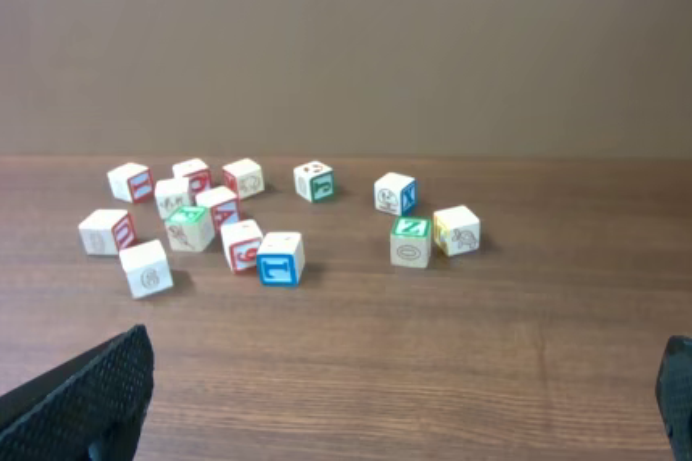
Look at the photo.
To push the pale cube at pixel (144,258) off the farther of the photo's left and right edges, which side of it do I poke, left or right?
left

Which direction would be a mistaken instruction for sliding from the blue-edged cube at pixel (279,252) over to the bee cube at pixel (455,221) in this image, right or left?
left

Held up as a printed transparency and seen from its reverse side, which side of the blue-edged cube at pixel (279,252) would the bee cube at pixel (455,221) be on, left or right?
left

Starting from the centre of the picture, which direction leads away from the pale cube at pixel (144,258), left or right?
right

